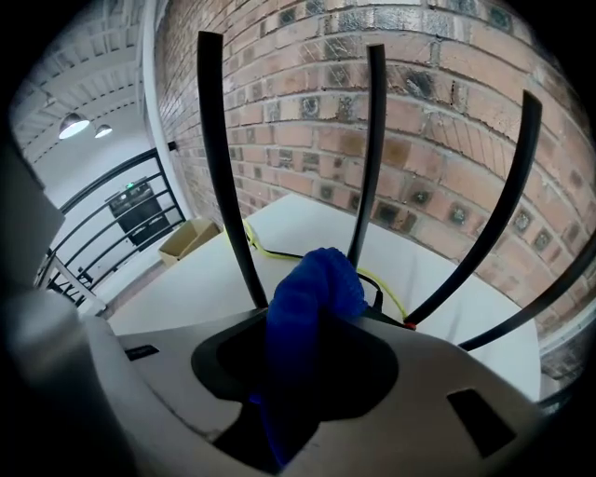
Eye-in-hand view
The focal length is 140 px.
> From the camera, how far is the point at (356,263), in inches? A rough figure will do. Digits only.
5
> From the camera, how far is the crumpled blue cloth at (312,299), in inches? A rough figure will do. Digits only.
4
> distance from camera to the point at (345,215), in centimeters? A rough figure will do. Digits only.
32
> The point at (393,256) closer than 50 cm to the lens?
Yes
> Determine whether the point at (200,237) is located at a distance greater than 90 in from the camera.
No
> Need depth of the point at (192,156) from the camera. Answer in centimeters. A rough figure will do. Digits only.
78
